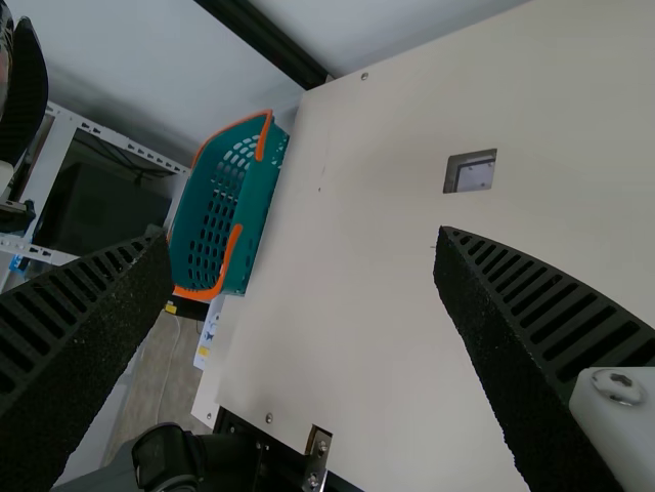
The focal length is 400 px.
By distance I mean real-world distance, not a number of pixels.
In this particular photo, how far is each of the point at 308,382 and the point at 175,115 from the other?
3.159 feet

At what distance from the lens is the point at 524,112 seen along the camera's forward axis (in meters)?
0.45

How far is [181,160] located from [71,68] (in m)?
0.53

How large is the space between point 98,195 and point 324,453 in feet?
3.50

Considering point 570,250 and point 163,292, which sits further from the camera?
point 570,250

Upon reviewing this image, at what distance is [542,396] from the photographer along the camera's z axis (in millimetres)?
68

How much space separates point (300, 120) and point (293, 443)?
1.845ft

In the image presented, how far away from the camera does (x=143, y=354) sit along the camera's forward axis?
263.4 cm

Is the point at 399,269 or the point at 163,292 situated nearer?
the point at 163,292

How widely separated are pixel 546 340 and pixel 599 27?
0.49m

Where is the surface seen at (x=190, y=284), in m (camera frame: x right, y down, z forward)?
(-0.297, 0.084, 0.867)

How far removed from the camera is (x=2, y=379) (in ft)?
0.21

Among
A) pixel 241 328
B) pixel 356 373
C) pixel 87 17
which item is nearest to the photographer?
pixel 356 373

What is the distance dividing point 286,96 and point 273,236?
419 millimetres

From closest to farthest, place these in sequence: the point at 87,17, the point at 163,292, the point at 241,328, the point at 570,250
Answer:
the point at 163,292, the point at 570,250, the point at 241,328, the point at 87,17

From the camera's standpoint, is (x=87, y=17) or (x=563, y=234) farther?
(x=87, y=17)

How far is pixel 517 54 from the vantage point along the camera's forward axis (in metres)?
0.48

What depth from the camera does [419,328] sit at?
1.502 ft

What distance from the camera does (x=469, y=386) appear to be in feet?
1.31

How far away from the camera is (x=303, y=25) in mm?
696

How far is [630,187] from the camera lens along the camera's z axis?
352 millimetres

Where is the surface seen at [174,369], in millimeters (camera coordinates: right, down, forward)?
(-882, 709, 2294)

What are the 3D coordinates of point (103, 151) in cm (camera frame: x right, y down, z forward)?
(-75.5, -31.7, 134.1)
